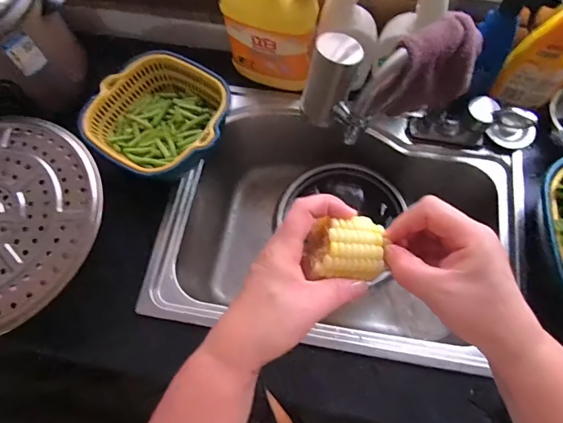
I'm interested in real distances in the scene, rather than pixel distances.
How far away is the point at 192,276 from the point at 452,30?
51.1 centimetres

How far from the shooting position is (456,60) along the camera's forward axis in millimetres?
445

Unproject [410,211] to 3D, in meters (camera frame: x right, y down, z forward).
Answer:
(0.095, 0.000, 0.286)

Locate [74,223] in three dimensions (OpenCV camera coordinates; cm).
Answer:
(-27.8, 1.6, 53.5)

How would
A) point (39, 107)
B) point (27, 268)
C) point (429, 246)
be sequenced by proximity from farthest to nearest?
point (39, 107) > point (27, 268) > point (429, 246)

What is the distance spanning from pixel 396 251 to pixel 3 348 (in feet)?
2.197

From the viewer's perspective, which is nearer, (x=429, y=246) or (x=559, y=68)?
(x=429, y=246)

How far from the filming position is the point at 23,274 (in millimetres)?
514

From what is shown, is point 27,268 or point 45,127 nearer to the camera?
point 27,268

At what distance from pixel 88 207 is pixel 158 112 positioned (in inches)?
8.97

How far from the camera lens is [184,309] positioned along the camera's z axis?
61.6 cm

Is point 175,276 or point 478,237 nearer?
point 478,237

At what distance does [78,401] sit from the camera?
26.43 inches

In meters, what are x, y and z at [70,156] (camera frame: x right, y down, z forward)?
(-0.304, -0.080, 0.574)

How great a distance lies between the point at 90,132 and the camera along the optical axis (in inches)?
24.69

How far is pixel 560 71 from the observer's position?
60.1 cm

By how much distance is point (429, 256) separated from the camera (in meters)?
0.317

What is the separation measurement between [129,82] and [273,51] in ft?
0.809

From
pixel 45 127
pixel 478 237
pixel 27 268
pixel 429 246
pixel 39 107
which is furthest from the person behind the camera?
pixel 39 107

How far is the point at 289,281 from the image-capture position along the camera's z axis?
0.278 metres

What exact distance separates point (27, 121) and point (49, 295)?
0.273 metres

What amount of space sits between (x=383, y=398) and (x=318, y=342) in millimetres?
114

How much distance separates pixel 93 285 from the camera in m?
0.758
